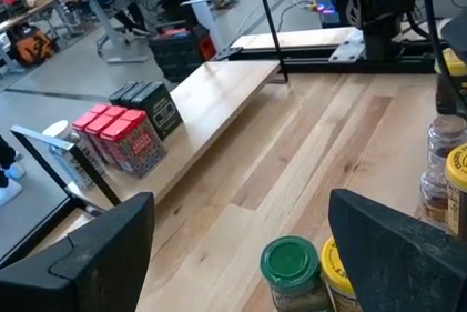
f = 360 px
Determine the lateral and vertical displacement of the end effector required to align it with the green-lidded jar @ (288, 255) in the tool frame. I need it in inches.
2.1 to the right; 4.7 down
How much approach distance remains between the fingertips and the green-lidded jar @ (288, 255) (inches)? Digits only.
5.2
